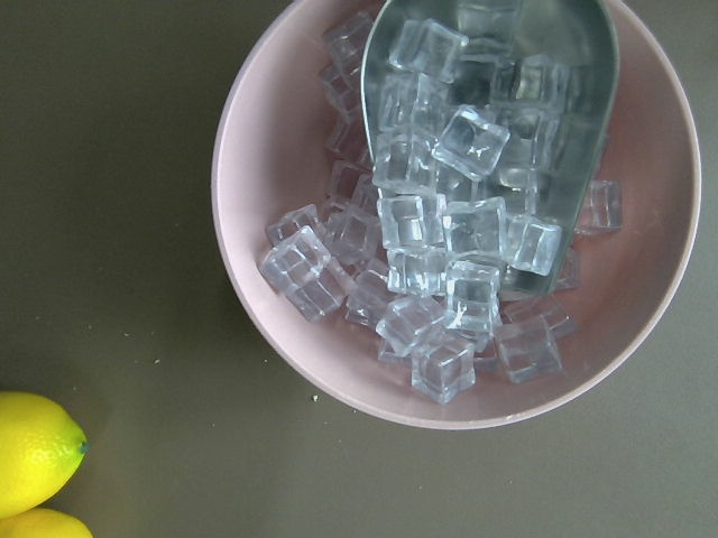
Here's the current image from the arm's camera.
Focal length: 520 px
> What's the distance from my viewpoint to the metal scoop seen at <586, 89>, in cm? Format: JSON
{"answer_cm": 21.5}
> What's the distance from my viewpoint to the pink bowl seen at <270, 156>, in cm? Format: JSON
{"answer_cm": 25.7}
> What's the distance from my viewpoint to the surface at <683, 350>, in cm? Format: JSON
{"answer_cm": 31.7}
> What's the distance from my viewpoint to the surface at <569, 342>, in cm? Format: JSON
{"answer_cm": 25.0}
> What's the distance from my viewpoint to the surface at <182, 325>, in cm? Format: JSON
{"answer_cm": 32.1}
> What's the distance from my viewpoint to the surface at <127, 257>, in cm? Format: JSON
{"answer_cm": 31.9}
